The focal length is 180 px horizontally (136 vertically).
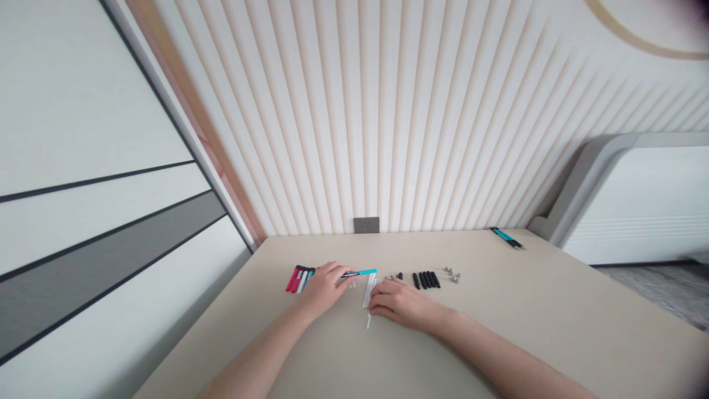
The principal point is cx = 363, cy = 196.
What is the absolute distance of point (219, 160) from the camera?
0.46 metres

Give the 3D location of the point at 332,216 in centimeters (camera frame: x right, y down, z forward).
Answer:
(-10.3, 8.8, 58.6)

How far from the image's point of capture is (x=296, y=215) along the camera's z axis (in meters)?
0.58

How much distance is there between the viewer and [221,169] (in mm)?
473

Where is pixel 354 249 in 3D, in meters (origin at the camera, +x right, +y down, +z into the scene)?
(-0.028, 0.221, 0.545)

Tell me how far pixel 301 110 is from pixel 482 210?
0.67m

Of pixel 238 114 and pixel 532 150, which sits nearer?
pixel 238 114

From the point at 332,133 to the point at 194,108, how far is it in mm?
301

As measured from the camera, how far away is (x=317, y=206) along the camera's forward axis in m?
0.56

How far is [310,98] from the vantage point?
0.38 metres

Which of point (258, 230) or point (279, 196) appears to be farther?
point (258, 230)

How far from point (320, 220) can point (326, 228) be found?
2.18 inches

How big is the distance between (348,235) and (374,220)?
0.408 feet

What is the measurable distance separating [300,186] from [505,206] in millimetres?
685

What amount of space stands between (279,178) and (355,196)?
23.0 cm

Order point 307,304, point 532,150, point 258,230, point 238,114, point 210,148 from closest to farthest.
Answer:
point 307,304 < point 238,114 < point 210,148 < point 532,150 < point 258,230

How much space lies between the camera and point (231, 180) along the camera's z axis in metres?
0.49

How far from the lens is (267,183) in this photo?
1.656 feet

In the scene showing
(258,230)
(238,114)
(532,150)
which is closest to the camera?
(238,114)

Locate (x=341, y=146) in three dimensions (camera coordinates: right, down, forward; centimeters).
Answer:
(-5.7, -17.1, 45.1)

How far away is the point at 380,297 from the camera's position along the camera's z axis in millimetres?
333

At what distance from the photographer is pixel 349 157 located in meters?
0.47
